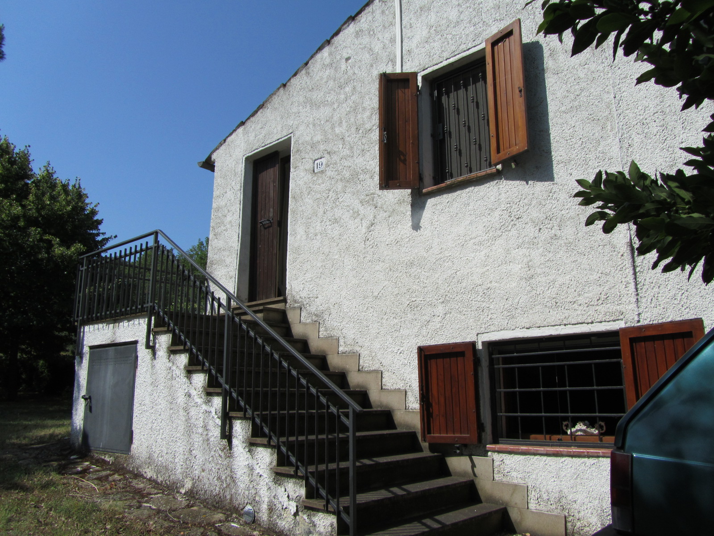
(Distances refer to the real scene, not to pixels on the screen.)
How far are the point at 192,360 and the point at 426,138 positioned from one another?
3388 mm

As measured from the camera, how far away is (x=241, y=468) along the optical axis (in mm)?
4398

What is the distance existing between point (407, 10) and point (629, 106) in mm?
2974

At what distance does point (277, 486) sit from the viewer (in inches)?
159

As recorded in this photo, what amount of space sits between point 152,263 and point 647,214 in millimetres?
5248

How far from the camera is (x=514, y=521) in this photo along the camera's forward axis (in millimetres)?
4336

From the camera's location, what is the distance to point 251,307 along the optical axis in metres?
7.02

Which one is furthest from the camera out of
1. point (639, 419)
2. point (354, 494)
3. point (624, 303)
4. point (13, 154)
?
point (13, 154)

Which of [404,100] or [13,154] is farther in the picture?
[13,154]

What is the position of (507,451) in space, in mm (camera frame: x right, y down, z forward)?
(1266, 1548, 4477)

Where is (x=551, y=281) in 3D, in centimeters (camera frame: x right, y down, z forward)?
(168, 12, 457)

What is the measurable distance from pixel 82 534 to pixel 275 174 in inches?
203

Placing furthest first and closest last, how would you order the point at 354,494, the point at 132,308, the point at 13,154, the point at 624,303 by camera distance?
the point at 13,154, the point at 132,308, the point at 624,303, the point at 354,494

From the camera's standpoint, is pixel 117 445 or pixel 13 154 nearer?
pixel 117 445

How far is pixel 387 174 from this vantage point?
573 cm

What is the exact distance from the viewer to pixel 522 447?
14.4 feet

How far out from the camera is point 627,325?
4.12 metres

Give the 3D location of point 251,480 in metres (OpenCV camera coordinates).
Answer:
(-0.86, 1.72, 4.29)

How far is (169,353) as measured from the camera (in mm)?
5457

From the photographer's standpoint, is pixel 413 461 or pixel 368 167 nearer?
pixel 413 461

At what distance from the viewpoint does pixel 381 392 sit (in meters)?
5.43

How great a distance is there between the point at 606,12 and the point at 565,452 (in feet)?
11.2

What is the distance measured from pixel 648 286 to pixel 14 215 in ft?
53.1
